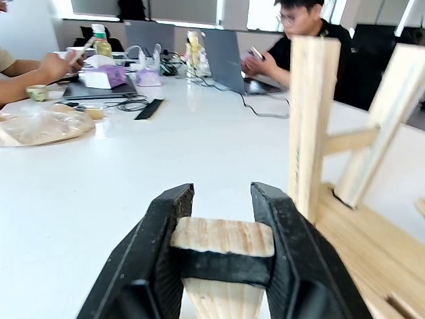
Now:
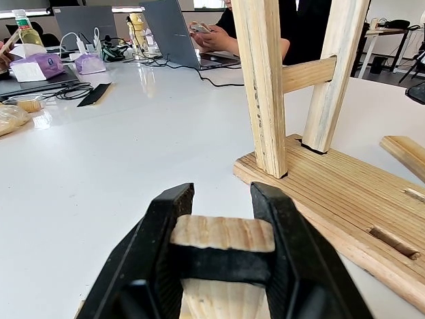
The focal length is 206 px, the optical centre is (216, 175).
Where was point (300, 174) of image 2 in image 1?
[328, 226]
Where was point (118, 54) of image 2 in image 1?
[173, 70]
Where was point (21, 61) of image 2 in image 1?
[92, 70]
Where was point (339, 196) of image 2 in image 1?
[362, 257]
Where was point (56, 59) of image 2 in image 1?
[121, 71]
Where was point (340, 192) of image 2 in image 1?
[365, 253]
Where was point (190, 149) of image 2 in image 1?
[226, 178]
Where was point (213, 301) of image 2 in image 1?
moved
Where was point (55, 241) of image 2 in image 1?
hidden
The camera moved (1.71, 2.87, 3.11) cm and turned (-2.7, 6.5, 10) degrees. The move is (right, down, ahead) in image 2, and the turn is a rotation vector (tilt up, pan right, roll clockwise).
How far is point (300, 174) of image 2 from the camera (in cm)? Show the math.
Same point in image 1: (328, 226)
Lens distortion: small
Corrected for the turn = (328, 226) rotated by (2.7, -6.5, -10) degrees = (304, 196)
Shift in y = 196 − 174 = 22 px
Pixels from centre = 196 − 175 = 21 px
Depth = (focal length × move down − pixels from centre × move ahead) / shift = (206 × 2.87 − 21 × 3.11) / 22 = (591.22 − 65.31) / 22 = 525.91 / 22 = 23.9 cm
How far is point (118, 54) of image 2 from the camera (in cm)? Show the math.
Same point in image 1: (173, 70)
Lens distortion: small
Corrected for the turn = (173, 70) rotated by (2.7, -6.5, -10) degrees = (127, 65)
Shift in y = 65 − 54 = 11 px
Pixels from centre = 65 − 175 = -110 px
Depth = (focal length × move down − pixels from centre × move ahead) / shift = (206 × 2.87 − (-110) × 3.11) / 11 = (591.22 − (-342.1)) / 11 = 933.32 / 11 = 84.8 cm
